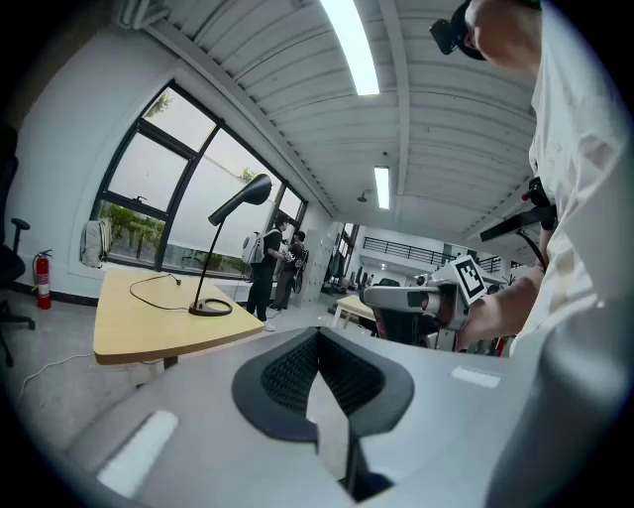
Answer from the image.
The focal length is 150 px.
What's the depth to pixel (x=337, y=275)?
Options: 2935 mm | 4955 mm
4955 mm
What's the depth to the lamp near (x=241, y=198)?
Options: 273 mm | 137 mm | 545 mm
545 mm
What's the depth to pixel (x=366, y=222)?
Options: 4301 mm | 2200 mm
4301 mm
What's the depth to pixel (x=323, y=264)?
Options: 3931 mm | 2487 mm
3931 mm
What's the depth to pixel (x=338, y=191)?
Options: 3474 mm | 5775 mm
3474 mm
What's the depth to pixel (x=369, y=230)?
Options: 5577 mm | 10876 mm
5577 mm
